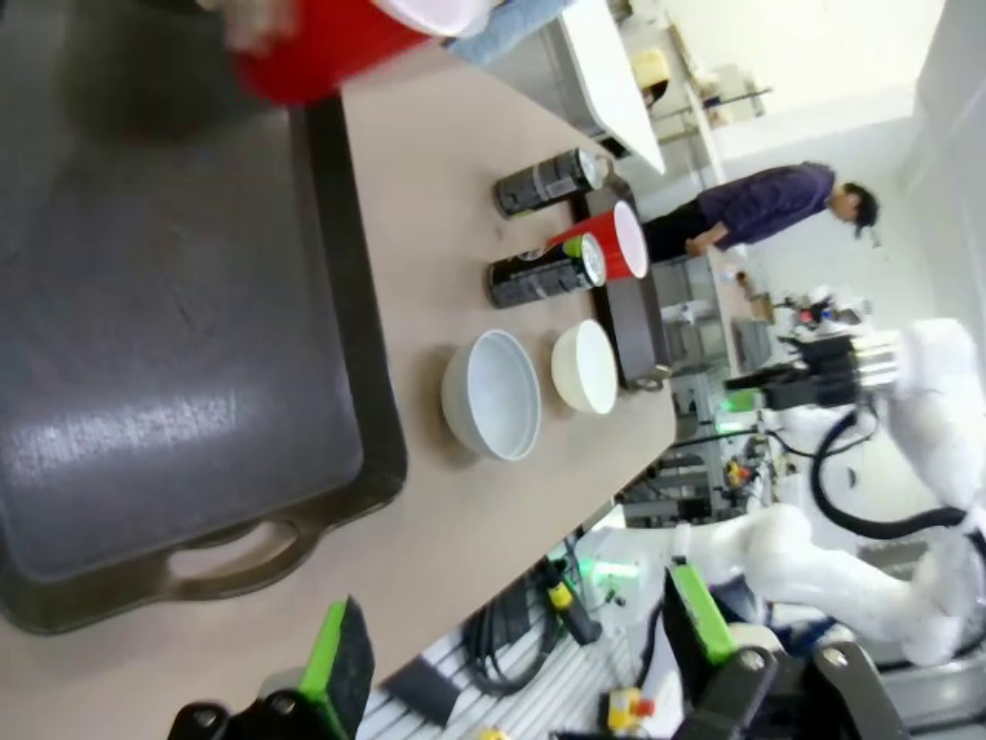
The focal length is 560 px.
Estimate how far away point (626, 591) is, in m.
0.959
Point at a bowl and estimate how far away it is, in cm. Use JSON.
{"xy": [490, 392], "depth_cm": 51.8}
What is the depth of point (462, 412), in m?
0.431
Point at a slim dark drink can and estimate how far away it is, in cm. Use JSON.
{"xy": [570, 265], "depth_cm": 51.3}
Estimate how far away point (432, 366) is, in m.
0.475
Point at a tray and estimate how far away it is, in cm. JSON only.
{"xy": [196, 393], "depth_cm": 28.2}
